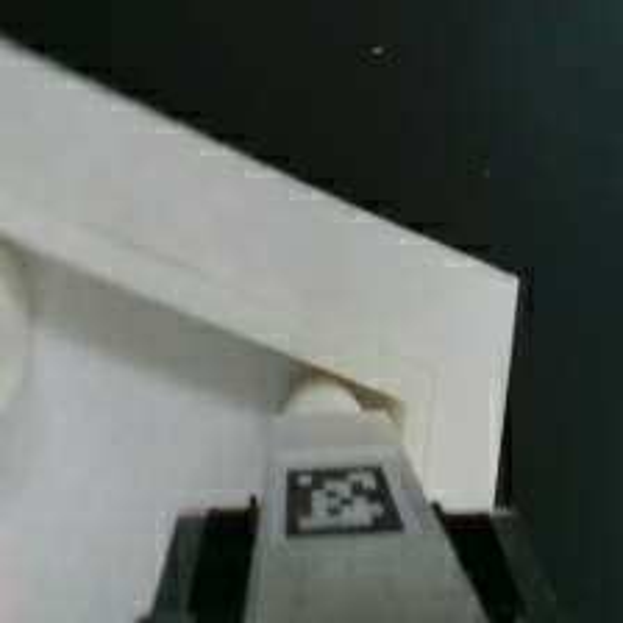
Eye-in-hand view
Along the camera's viewing axis, the white tray @ column 168, row 251 is 11.9cm out.
Of the surface at column 565, row 82 and the surface at column 429, row 410, the more distant from the viewpoint is the surface at column 565, row 82.
Measured from the camera, the closer of the surface at column 485, row 62 and the surface at column 432, row 429 is the surface at column 432, row 429.
The direct distance between the surface at column 4, row 390 and the white tray @ column 168, row 251 works out to 6.4cm.
The surface at column 465, row 482 is at a depth of 12.3cm.
The surface at column 4, row 390 is at a depth of 13.6cm.
In this image, the depth of the surface at column 451, row 321 is roughly 12.2cm.
